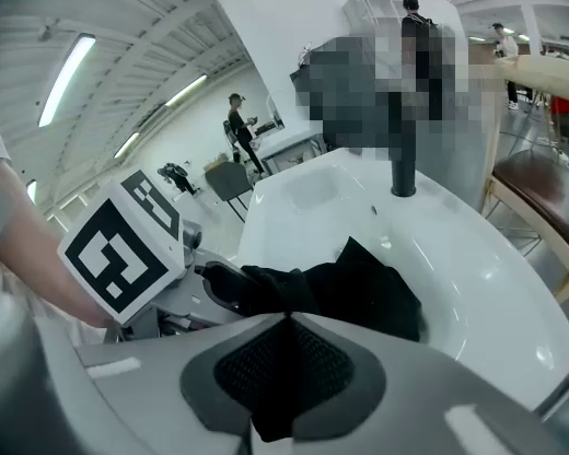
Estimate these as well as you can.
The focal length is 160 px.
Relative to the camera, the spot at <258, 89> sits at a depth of 365 centimetres.
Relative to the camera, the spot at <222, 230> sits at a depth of 242 centimetres.
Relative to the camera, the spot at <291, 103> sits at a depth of 151 centimetres.
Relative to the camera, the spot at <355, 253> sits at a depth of 32 centimetres.
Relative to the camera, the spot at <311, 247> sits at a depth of 43 centimetres.
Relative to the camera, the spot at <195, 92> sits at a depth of 354 centimetres.
